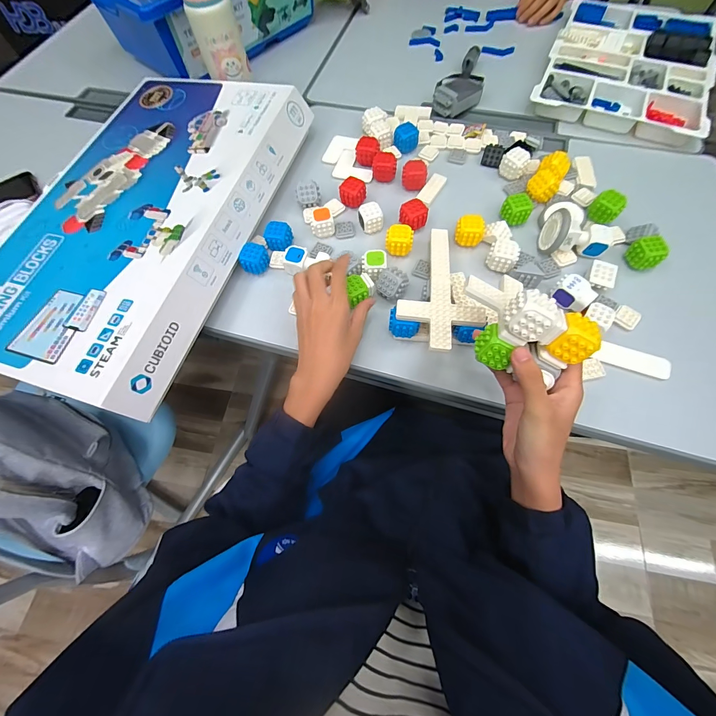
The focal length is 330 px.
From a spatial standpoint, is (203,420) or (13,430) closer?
(13,430)

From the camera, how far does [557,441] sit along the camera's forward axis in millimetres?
287

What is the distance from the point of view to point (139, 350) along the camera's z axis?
14.46 inches

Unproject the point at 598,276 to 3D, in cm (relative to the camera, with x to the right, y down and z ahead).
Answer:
(31.3, -10.7, 43.0)

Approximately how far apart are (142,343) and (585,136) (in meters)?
0.761

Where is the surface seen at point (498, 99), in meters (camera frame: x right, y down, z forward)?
(0.259, -0.477, 0.609)

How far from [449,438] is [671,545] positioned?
81.6cm

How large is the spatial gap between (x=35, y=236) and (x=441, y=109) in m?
0.667

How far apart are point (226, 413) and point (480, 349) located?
933 millimetres

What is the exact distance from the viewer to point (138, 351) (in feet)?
1.202

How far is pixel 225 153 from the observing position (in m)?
0.485

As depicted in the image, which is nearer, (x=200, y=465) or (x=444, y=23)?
(x=444, y=23)

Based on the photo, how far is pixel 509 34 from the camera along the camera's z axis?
69.3cm

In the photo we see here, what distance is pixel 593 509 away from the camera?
91.7cm

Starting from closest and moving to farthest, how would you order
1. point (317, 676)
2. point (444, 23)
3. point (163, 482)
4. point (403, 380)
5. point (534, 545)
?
point (317, 676) → point (534, 545) → point (403, 380) → point (444, 23) → point (163, 482)

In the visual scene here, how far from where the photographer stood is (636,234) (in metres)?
0.458

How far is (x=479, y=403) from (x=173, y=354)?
1.215 ft

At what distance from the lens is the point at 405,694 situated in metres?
0.177

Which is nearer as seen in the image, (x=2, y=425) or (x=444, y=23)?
(x=2, y=425)

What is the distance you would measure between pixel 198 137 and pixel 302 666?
25.30 inches

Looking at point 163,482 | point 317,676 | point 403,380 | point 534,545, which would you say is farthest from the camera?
point 163,482

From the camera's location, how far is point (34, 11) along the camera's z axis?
135.7 cm

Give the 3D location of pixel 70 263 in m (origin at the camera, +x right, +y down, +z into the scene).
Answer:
(-0.376, -0.124, 0.432)
